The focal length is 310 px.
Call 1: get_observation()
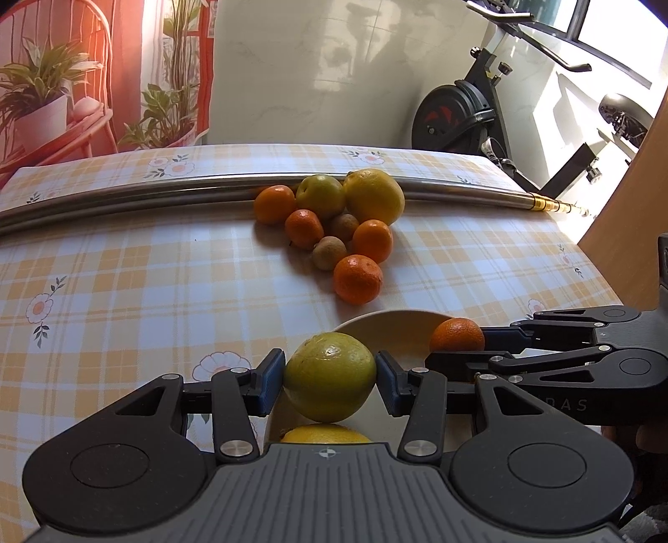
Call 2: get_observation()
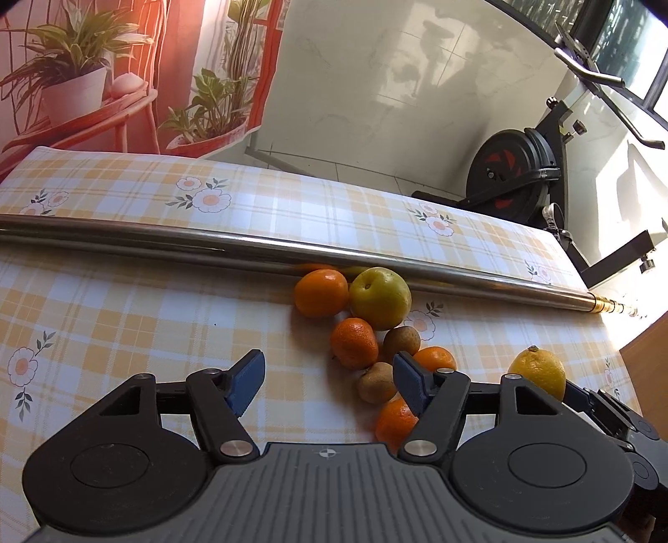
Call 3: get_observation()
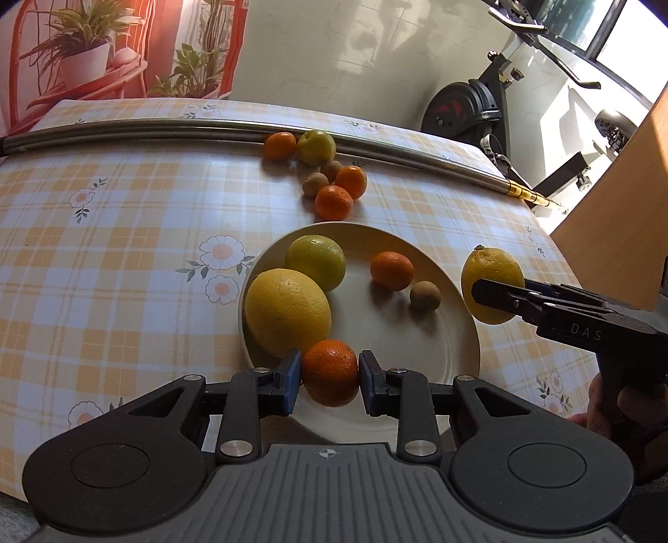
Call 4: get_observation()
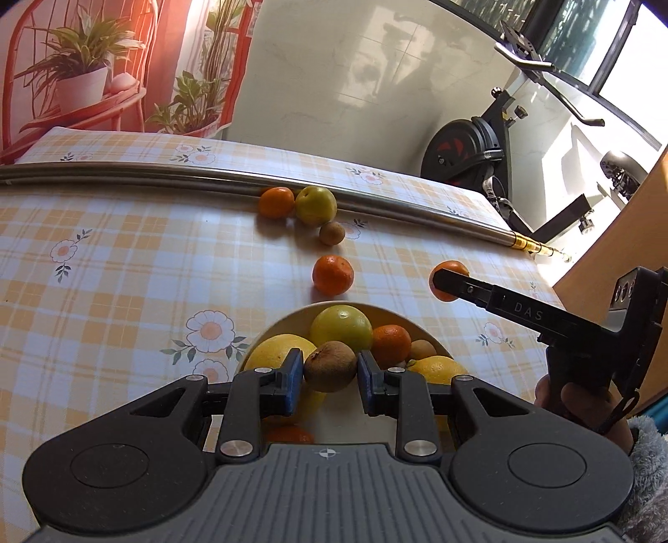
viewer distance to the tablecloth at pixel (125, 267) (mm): 238
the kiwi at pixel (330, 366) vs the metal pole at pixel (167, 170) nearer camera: kiwi
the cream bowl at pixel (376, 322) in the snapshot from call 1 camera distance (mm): 205
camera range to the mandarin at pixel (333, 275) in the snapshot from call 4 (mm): 279
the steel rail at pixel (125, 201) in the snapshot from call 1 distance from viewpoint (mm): 250
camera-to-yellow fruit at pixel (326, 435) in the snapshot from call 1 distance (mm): 118
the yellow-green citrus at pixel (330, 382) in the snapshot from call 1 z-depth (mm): 124
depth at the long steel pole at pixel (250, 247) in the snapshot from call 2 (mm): 226
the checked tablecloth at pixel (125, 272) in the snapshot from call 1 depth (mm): 219
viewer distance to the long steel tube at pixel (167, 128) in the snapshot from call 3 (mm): 311
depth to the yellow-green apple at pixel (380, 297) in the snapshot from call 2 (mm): 214
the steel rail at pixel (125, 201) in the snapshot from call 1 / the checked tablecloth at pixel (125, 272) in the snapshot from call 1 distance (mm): 83
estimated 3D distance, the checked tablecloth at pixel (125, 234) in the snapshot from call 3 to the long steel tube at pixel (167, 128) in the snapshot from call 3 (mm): 165
